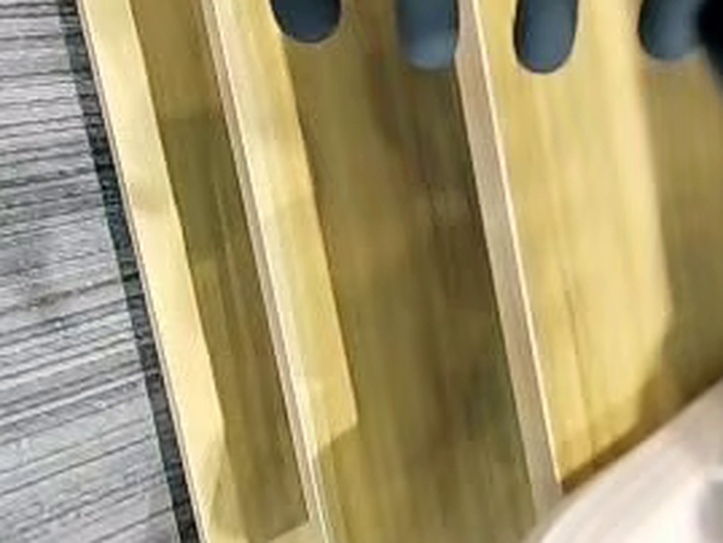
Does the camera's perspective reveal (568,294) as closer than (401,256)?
Yes

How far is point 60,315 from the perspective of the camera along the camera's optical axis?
67.4 centimetres

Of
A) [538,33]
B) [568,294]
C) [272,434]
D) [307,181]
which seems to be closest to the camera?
[538,33]

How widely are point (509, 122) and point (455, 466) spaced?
0.908 ft

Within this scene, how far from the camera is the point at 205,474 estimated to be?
2.077 feet

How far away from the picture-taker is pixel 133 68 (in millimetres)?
586

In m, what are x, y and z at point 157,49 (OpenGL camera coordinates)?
(-0.133, 0.149, -0.589)

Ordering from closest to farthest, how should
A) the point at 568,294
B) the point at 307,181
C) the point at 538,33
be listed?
1. the point at 538,33
2. the point at 568,294
3. the point at 307,181

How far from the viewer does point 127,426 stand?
70.2 cm

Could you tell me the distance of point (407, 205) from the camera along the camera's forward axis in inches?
18.37

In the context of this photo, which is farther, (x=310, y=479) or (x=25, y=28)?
(x=25, y=28)

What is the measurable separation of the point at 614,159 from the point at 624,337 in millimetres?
65

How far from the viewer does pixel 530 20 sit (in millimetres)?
159

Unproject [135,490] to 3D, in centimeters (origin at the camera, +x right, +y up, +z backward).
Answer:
(-16.5, -16.5, -70.9)

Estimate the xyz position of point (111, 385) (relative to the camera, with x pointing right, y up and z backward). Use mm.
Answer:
(-181, -83, -694)

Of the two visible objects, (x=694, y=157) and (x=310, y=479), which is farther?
(x=310, y=479)

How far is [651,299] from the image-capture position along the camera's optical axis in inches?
11.96

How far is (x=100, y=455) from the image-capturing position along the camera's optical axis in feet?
2.28

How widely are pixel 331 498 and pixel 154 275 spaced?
0.739ft

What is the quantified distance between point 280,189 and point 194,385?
23.5 cm

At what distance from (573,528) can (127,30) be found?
1.482 ft

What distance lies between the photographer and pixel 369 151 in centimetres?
45.3

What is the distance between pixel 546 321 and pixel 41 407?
1.612 ft
